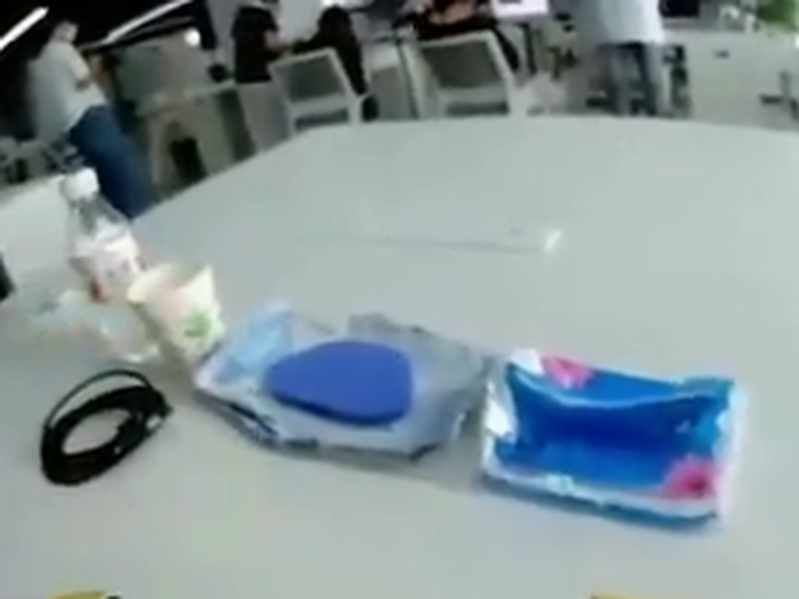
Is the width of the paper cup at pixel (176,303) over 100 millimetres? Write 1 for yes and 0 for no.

0

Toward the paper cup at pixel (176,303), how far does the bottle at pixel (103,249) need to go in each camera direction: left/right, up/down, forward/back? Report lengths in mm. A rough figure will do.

Right 76 millimetres, down 50 millimetres, back 33 millimetres

